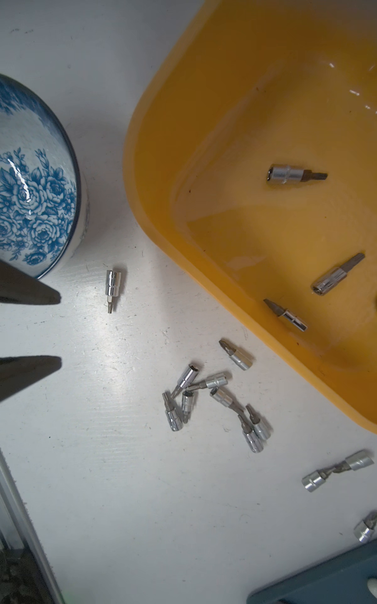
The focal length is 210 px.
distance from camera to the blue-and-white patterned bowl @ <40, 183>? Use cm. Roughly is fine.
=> I'd estimate 16cm.
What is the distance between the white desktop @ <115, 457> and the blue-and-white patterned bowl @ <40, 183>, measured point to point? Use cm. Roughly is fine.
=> Just about 27cm.
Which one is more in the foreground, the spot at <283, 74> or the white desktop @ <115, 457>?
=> Should be the spot at <283, 74>.
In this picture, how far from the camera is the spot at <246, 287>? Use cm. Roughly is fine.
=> Approximately 18cm.
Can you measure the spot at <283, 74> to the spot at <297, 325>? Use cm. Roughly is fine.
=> About 18cm apart.
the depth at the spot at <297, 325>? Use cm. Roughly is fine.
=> Estimated at 17cm.
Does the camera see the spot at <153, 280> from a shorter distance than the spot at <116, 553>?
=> yes
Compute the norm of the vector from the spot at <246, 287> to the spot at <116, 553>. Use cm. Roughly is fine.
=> About 36cm.
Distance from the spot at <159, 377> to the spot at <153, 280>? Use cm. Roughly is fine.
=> I get 9cm.
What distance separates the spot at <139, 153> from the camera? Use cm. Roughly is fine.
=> I'd say 11cm.
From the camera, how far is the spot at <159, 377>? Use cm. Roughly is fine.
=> Somewhere near 21cm.
